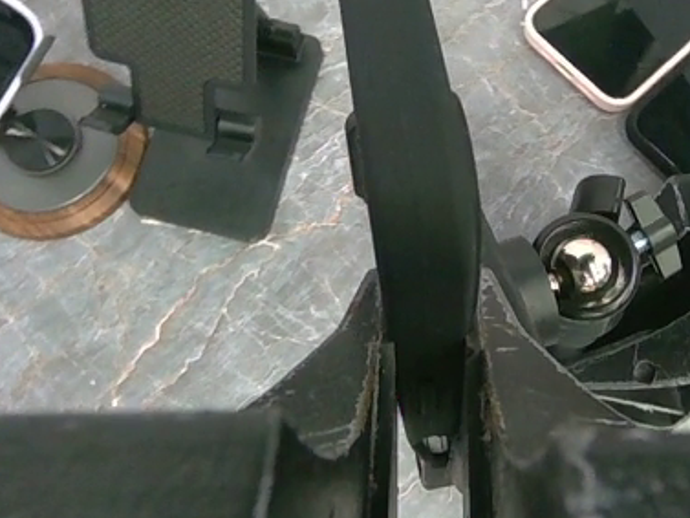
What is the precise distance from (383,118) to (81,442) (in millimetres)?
65

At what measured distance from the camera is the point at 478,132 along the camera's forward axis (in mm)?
366

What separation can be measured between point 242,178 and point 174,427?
0.33 m

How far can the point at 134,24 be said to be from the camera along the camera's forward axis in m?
0.28

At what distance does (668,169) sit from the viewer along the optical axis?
0.34 m

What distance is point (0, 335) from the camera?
365 millimetres

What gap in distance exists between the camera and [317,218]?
14.32 inches

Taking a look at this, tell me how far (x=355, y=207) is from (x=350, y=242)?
1.8cm

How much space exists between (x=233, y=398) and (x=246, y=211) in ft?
0.29

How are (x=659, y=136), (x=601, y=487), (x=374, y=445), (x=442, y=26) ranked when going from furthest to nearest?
(x=442, y=26) > (x=659, y=136) > (x=374, y=445) > (x=601, y=487)

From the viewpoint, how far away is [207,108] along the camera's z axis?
300mm

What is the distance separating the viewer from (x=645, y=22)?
361 mm

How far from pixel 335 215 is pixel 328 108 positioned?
58 mm

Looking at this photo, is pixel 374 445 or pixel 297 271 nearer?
pixel 374 445

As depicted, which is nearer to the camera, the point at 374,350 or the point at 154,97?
the point at 374,350

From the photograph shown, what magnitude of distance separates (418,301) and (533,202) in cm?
27.1

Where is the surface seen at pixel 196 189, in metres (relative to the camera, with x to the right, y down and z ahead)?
(-0.072, -0.035, 0.365)

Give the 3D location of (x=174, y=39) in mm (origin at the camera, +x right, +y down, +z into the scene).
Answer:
(-65, -85, 280)

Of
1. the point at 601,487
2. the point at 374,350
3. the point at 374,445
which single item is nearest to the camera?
the point at 601,487

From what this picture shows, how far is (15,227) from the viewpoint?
36.9cm

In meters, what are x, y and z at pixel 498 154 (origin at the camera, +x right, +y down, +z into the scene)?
(0.080, -0.054, 0.363)

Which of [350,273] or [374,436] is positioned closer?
[374,436]

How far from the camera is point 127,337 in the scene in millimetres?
359
